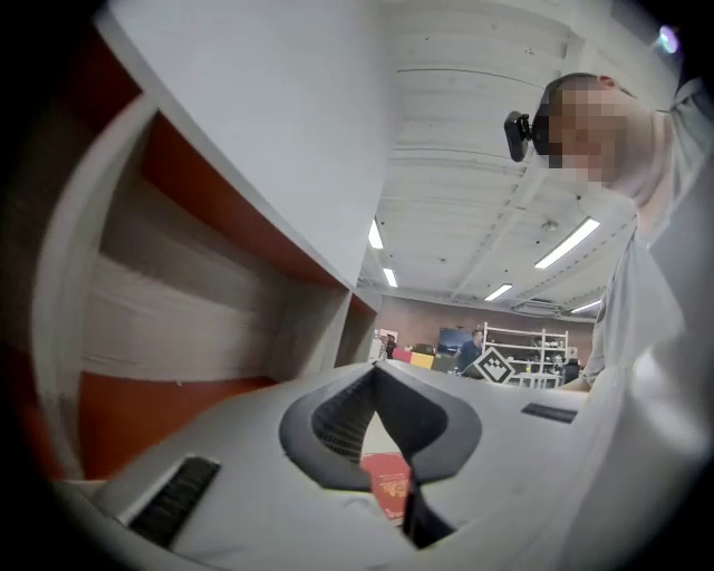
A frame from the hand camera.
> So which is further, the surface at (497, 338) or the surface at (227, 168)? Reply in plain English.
I think the surface at (497, 338).
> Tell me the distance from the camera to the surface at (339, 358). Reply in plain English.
It's 1.7 feet away.
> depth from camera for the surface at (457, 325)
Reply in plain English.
Its depth is about 15.0 feet.
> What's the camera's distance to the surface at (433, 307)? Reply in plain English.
Around 16.1 feet.
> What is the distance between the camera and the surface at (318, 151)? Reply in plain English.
1.1 feet.
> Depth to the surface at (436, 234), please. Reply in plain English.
The depth is 8.3 feet.
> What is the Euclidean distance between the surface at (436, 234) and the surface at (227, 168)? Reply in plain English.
roughly 9.2 feet
